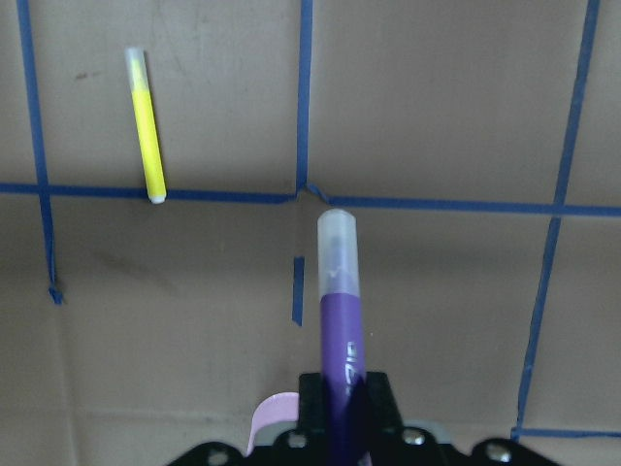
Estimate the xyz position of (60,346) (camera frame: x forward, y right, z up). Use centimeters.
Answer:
(45.6, -25.9, -11.5)

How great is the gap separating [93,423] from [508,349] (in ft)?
1.45

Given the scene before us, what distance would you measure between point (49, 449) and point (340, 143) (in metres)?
0.46

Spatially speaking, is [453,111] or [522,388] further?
[522,388]

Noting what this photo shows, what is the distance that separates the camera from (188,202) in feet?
1.37

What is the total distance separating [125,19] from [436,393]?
458 millimetres

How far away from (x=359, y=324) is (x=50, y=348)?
0.42 metres

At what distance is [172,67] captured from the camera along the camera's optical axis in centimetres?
38.6

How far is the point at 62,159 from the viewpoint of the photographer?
1.335 ft

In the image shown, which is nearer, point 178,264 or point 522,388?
point 178,264

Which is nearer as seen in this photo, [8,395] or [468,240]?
[468,240]

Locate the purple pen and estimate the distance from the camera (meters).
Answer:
(340, 331), 0.156 meters

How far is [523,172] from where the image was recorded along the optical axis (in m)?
0.41

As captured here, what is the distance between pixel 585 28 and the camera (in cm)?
37.7

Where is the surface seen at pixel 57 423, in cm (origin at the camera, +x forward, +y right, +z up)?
(48.1, -27.6, -20.6)

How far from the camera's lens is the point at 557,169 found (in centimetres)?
40.7

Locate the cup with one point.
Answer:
[273, 420]

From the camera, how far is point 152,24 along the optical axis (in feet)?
1.24

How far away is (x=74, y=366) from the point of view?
0.46 metres
